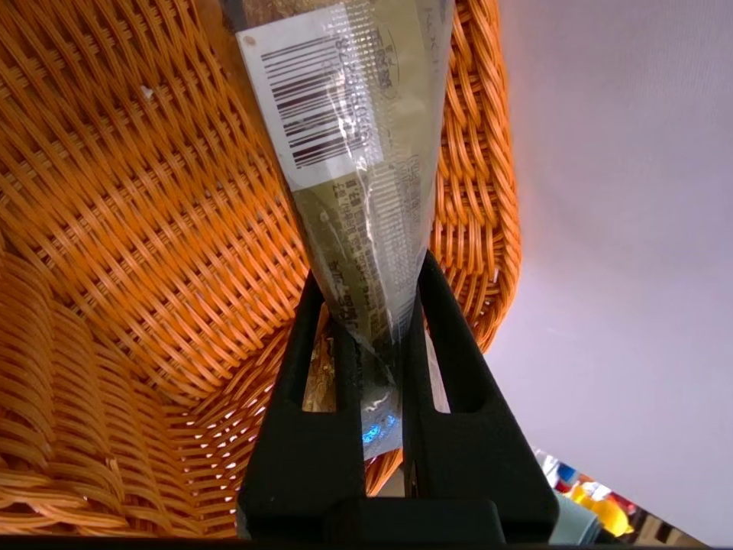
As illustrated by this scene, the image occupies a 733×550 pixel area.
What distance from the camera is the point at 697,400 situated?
10.17 inches

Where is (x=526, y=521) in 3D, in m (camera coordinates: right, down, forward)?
(0.021, 0.032, 0.066)

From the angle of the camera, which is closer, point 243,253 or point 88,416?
point 88,416

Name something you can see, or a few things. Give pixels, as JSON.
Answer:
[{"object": "food", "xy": [351, 144]}]

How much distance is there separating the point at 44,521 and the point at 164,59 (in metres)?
0.138

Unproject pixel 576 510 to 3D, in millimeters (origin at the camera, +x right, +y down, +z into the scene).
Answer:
(231, 261, 564)

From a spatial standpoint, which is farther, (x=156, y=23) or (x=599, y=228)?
(x=599, y=228)

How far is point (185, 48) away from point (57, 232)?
7.5 centimetres

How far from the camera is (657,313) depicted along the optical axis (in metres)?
0.238

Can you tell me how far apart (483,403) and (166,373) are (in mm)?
152

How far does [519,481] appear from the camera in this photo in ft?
0.230

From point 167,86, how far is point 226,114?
0.024 m

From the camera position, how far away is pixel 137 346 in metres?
0.182

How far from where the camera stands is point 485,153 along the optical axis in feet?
0.640

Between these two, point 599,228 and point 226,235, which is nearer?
point 226,235

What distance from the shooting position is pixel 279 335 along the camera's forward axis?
0.766 ft

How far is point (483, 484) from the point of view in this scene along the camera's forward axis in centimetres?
7.0

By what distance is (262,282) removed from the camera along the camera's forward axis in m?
0.221
